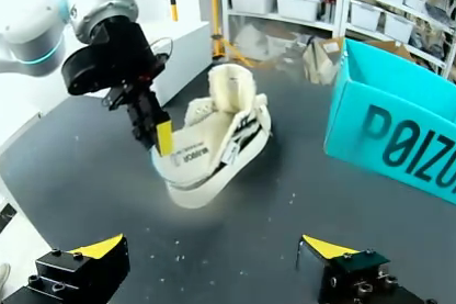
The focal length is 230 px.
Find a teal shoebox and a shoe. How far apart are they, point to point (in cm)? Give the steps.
Teal shoebox: pixel (402, 123), depth ≈ 27.1 cm
Shoe: pixel (215, 130), depth ≈ 36.0 cm
Difference in the image plane ≈ 29.6 cm
Depth difference = 36.0 − 27.1 = 8.9 cm
Total distance = √(difference in the image plane² + depth difference²) = √(29.6² + 8.9²) = 30.9 cm
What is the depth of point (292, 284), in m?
0.246
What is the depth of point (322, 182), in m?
0.353
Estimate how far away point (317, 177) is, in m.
0.363
